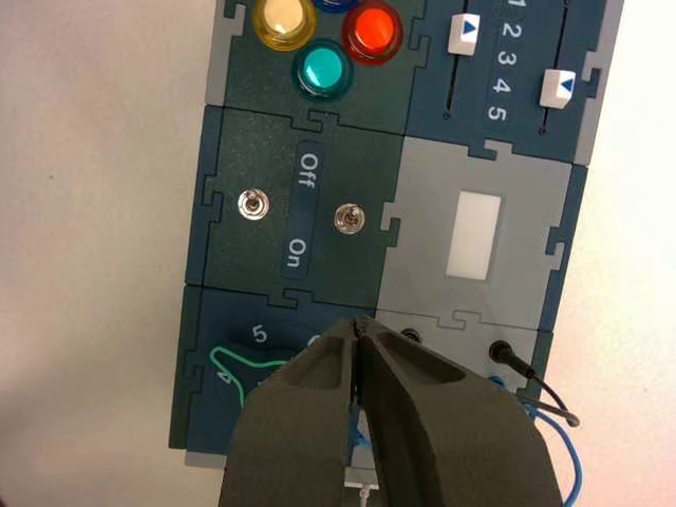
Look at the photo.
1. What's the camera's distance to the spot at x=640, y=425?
The spot at x=640, y=425 sits about 0.31 m away.
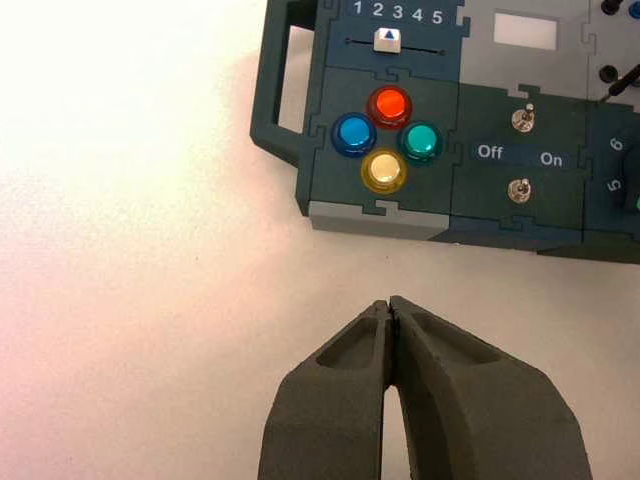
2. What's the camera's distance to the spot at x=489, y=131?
The spot at x=489, y=131 sits about 0.31 m away.
